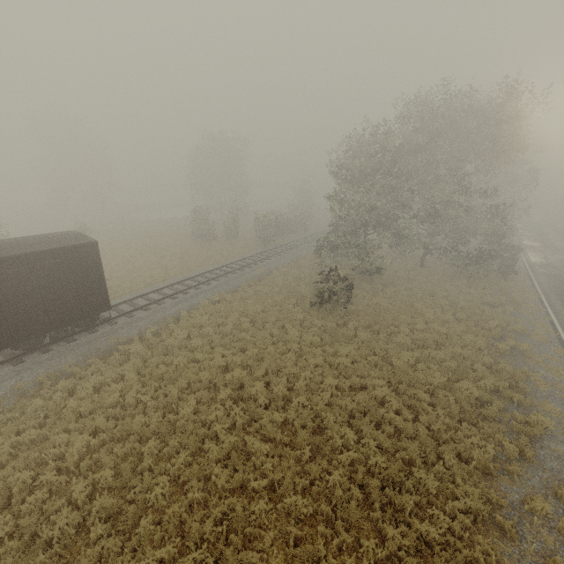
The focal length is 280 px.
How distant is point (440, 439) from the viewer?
32.9ft

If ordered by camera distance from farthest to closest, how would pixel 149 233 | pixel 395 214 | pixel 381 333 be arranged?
pixel 149 233
pixel 395 214
pixel 381 333

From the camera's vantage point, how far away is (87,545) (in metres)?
6.95

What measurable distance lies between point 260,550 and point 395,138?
2368 cm

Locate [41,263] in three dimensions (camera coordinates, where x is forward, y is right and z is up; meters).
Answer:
(11.80, -10.05, 0.76)

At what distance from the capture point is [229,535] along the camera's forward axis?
7223mm

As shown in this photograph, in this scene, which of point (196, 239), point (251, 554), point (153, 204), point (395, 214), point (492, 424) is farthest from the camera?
point (153, 204)

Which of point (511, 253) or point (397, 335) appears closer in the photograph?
point (397, 335)

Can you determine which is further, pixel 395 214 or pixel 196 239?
pixel 196 239

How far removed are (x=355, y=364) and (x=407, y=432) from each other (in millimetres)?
3501

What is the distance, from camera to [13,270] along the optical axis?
36.2ft

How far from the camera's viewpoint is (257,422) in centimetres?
1027

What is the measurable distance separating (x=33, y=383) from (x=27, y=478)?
4554 mm

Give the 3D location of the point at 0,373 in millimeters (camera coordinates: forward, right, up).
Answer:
(11672, -11654, -3775)

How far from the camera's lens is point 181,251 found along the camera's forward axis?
31500 mm

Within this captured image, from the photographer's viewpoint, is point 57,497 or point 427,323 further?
point 427,323

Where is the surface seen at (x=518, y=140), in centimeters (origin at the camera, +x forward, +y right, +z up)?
(1961, 1645, 984)

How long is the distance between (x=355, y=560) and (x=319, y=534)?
0.96m

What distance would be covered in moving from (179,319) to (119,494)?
10135 mm

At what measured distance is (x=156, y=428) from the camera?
965cm

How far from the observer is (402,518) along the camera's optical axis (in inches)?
287

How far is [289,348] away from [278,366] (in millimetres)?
1504
